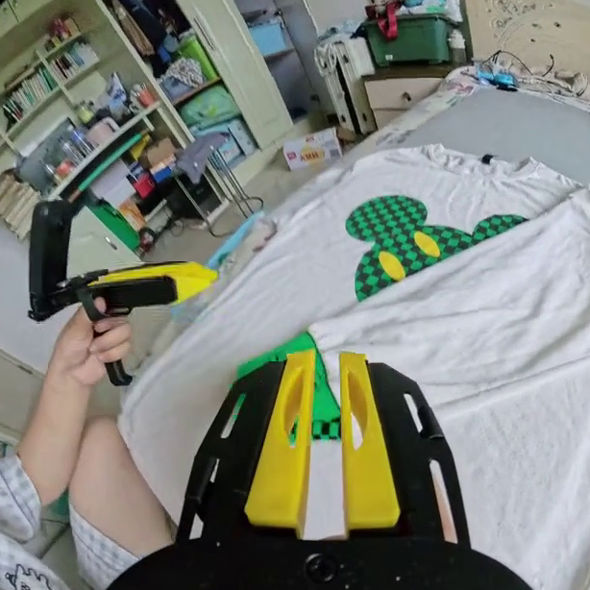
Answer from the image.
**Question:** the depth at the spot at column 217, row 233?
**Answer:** 207.2 centimetres

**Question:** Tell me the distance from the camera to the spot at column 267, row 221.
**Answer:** 63.7 centimetres

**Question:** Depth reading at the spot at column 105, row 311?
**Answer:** 23.0 centimetres

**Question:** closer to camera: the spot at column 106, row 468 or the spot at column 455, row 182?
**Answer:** the spot at column 106, row 468

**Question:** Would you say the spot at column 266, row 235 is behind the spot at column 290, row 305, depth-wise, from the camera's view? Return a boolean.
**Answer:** true

